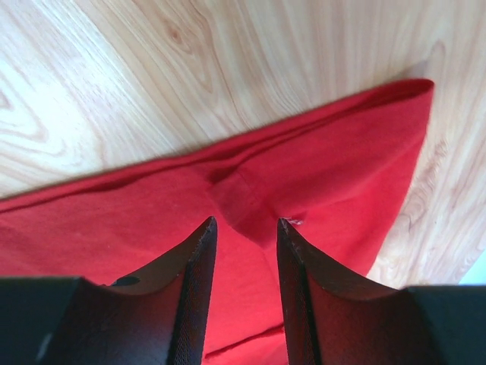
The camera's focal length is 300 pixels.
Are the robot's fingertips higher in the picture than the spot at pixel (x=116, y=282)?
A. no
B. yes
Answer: B
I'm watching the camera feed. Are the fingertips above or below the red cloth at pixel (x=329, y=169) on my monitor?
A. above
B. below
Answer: B
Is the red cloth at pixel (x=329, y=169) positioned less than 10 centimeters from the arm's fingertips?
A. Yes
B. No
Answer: A
